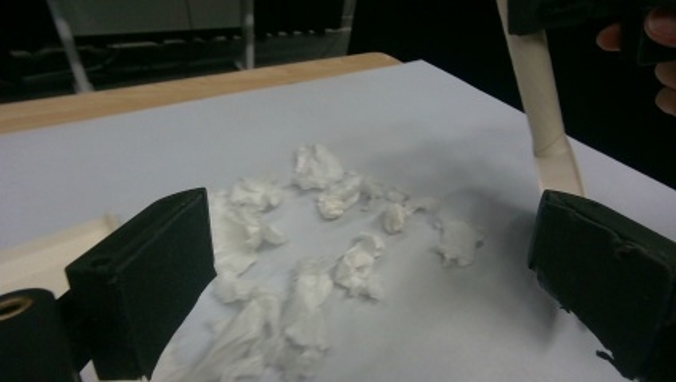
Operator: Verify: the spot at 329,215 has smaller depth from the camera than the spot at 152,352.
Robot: no
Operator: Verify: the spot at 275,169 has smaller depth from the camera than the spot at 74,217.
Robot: no
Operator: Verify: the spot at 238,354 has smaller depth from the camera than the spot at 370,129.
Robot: yes
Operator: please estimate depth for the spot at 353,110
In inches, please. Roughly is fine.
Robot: Looking through the camera, the spot at 353,110 is about 17 in away.
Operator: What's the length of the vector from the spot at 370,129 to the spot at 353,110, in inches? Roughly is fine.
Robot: A straight line from the spot at 370,129 to the spot at 353,110 would be 2 in long.
